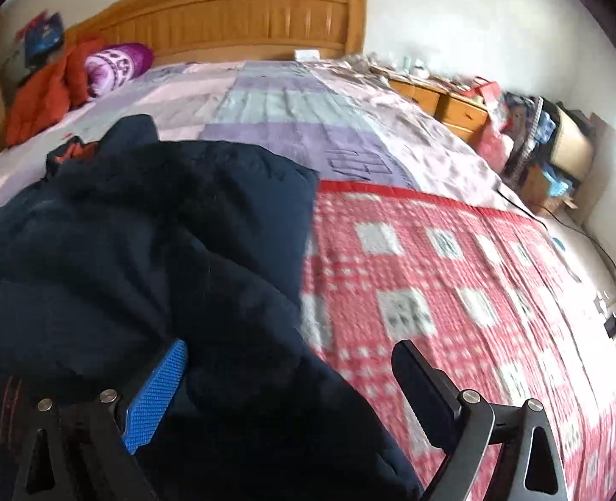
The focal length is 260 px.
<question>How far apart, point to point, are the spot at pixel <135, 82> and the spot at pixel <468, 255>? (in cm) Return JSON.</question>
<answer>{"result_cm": 153.7}</answer>
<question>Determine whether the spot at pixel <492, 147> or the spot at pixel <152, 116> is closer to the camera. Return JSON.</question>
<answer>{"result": "spot at pixel <152, 116>"}</answer>
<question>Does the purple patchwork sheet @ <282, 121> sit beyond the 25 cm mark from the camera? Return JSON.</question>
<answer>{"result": true}</answer>
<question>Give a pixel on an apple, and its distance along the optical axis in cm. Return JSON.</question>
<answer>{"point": null, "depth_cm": null}</answer>
